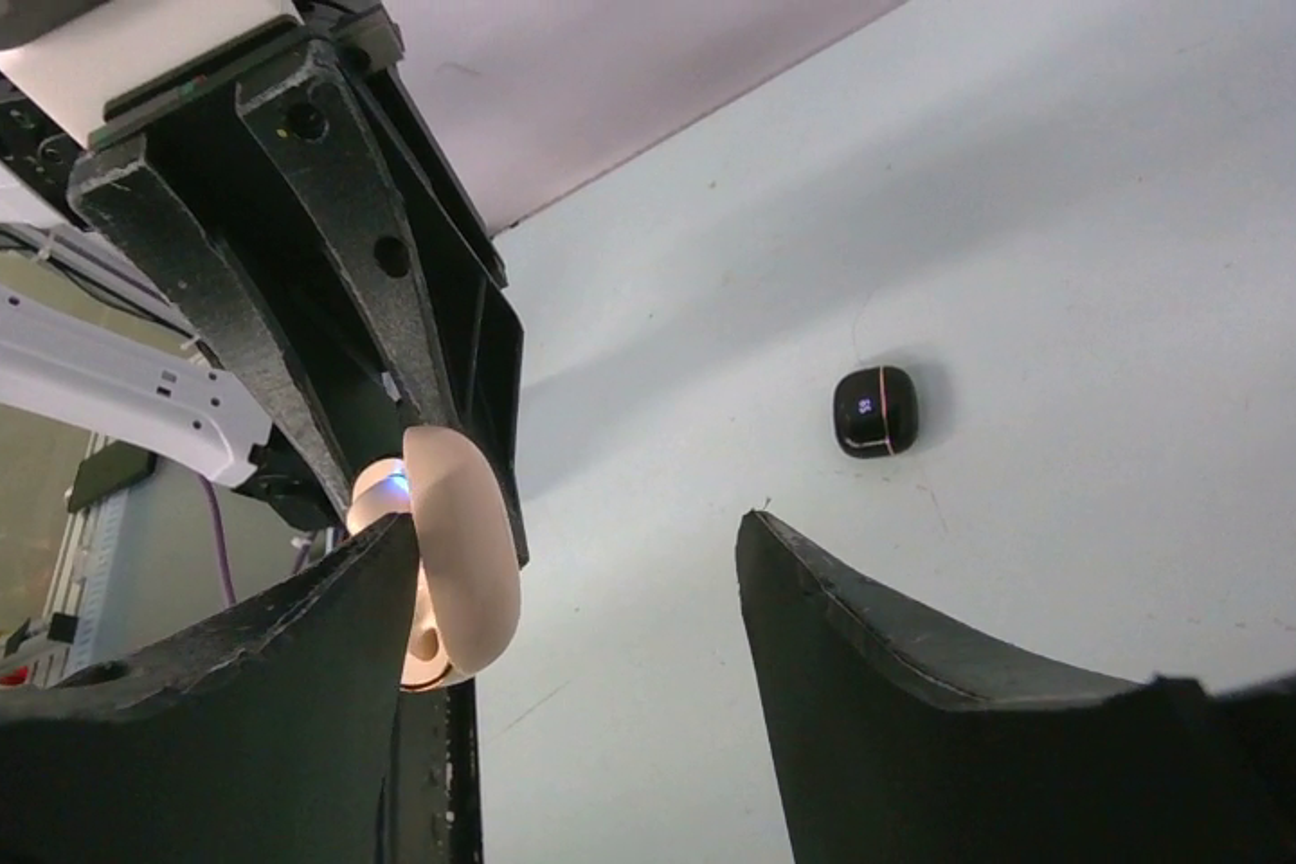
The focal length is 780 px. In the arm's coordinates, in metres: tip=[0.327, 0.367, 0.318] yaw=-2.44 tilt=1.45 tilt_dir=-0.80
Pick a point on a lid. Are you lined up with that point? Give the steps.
Lid: pixel (463, 540)
Spot straight below the gripper: (886, 751)
Offset right in the image ≈ -0.026 m
Offset up in the image ≈ 0.002 m
Image right, in the arm's axes = (cos(yaw), sin(yaw)) = (cos(-2.44), sin(-2.44)) = (-0.764, -0.645)
Image up, in the arm's axes = (-sin(yaw), cos(yaw)) = (0.645, -0.764)
Move = offset right × image right + offset up × image up = -0.026 × (-0.764, -0.645) + 0.002 × (0.645, -0.764) = (0.021, 0.015) m
New position = tip + move = (0.327, 0.367) + (0.021, 0.015) = (0.348, 0.382) m
Distance to move = √(0.021² + 0.015²) = 0.026 m
Lined up (within 0.02 m)? 0.026 ≥ 0.02, so no
